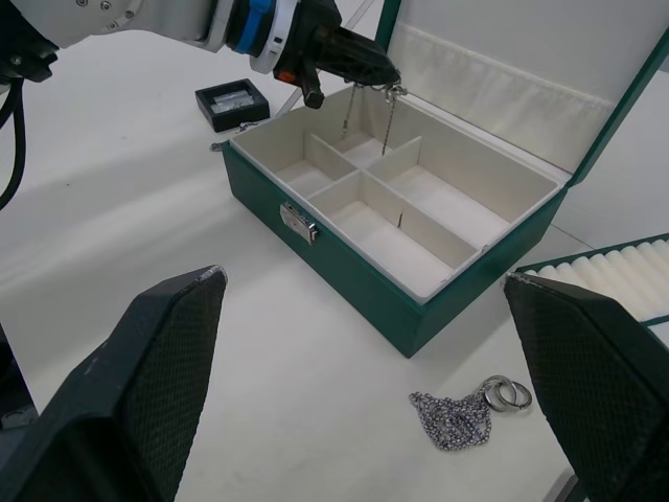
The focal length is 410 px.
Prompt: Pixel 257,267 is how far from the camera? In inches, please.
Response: 12.5 in

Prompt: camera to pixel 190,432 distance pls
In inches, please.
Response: 3.0 in

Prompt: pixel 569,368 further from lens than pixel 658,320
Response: no

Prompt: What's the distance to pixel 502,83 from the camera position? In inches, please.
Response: 12.9 in

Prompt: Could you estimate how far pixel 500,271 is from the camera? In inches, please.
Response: 11.7 in

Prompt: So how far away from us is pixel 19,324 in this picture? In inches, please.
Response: 11.2 in

